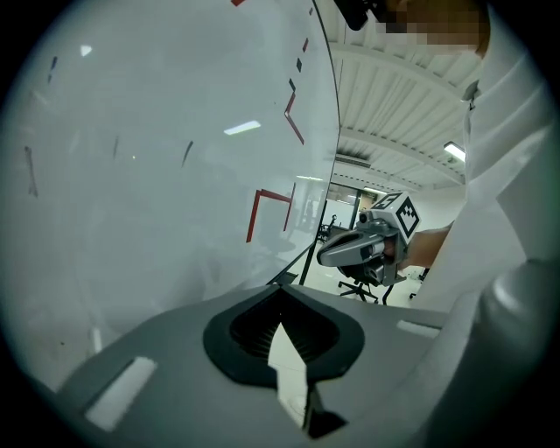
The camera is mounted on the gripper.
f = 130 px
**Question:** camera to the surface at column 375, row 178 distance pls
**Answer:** Approximately 341.3 cm

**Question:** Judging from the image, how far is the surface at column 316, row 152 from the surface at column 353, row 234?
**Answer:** Approximately 30.9 cm

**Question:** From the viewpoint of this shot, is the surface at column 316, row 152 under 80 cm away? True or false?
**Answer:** True

